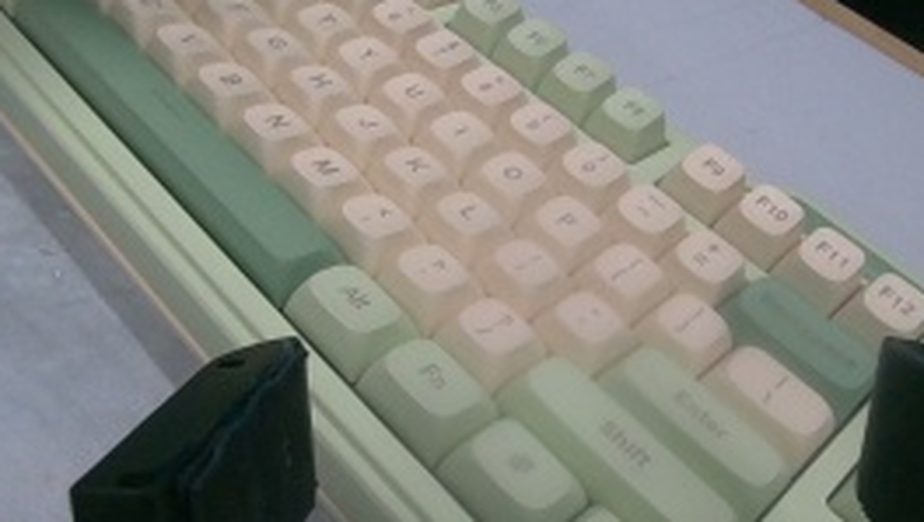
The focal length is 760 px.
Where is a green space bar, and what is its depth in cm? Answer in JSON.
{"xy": [253, 218], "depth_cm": 15.8}
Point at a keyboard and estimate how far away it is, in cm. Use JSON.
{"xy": [376, 176], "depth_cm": 17.9}
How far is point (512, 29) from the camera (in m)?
0.221
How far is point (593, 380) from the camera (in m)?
0.157
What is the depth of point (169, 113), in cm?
17.1
